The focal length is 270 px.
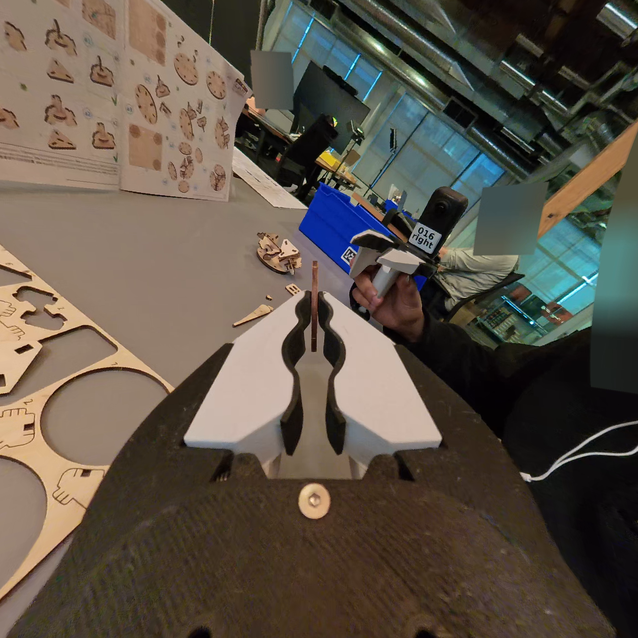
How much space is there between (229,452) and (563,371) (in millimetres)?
381

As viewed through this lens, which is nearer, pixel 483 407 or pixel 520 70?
pixel 483 407

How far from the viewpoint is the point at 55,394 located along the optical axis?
0.13 meters

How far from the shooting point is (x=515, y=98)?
3.77m

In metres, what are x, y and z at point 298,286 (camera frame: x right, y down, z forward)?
(-0.029, -0.046, 0.376)

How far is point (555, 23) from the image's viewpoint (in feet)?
9.01

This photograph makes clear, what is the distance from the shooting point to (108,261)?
0.20 m

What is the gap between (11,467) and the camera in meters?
0.10

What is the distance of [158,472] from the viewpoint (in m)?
0.06

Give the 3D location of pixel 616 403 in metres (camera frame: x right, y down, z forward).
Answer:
(0.267, 0.076, 0.240)

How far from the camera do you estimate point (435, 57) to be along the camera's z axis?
3.94 meters

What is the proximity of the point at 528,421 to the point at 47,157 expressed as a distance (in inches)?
19.84

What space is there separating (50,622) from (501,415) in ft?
1.51

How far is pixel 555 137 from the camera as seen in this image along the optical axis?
3676mm

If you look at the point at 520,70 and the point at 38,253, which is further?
the point at 520,70

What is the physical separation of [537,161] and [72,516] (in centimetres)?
629.5

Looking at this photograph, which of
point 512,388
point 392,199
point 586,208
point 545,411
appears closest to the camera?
point 545,411

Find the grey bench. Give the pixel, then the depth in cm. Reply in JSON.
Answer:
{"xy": [138, 248], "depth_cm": 23.4}
